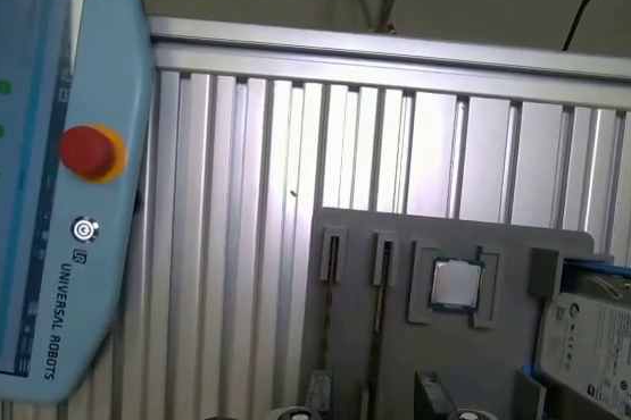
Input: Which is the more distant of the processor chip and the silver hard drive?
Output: the processor chip
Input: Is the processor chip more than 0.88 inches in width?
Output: yep
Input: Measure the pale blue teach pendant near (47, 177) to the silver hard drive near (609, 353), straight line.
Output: 14.1 inches
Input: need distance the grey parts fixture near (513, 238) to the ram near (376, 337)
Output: 4.8 inches
